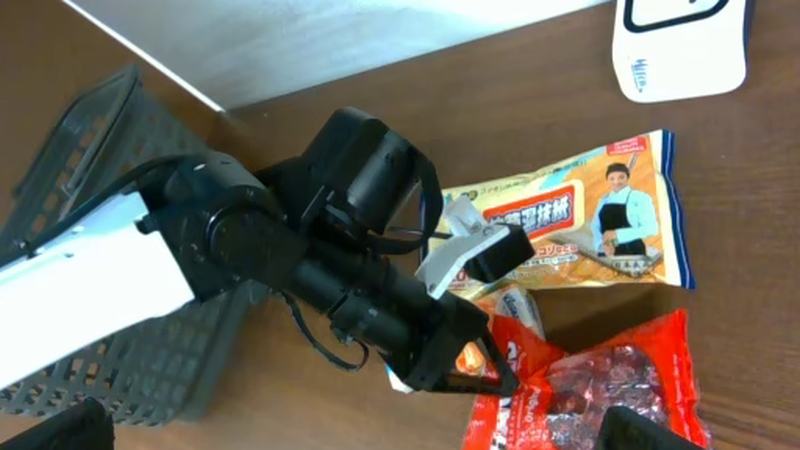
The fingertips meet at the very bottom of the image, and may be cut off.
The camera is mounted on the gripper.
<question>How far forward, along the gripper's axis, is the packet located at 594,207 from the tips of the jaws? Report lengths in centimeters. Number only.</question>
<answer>30.6</answer>
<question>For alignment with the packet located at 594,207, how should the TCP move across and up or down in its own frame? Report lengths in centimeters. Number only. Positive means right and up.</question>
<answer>19.0, -6.8</answer>
